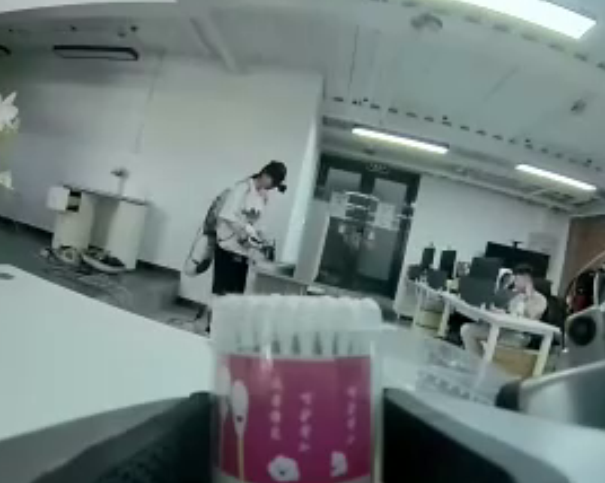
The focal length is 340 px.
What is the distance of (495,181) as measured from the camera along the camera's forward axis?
5055mm

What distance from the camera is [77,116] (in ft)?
11.65

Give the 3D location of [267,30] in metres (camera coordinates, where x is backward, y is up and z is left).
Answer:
(-2.881, 1.992, 0.320)

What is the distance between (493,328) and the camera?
8.029 feet

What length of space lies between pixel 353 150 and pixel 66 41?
422.1 centimetres

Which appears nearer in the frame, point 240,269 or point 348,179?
point 240,269

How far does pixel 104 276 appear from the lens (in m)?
2.77

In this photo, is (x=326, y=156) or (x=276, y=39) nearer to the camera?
(x=276, y=39)

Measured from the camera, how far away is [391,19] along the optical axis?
2.22 meters

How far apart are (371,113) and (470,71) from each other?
1546 millimetres

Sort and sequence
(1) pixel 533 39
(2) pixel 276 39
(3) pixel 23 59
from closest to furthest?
(1) pixel 533 39 → (2) pixel 276 39 → (3) pixel 23 59

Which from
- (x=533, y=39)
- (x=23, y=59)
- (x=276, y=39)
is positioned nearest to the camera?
(x=533, y=39)

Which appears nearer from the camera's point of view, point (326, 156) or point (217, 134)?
point (217, 134)

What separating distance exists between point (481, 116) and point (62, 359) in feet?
14.18

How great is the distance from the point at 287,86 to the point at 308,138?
641mm

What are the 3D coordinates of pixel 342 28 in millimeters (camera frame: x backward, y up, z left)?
(-2651, 1850, -354)

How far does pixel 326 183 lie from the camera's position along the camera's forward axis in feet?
16.95

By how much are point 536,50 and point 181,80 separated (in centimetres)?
350.9

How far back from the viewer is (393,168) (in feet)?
16.84

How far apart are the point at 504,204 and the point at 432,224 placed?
4.353 feet

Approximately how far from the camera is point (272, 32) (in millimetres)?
2904

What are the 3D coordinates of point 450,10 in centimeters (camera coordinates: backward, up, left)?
(-209.2, 168.1, -109.4)

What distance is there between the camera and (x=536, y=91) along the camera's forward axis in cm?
274.8
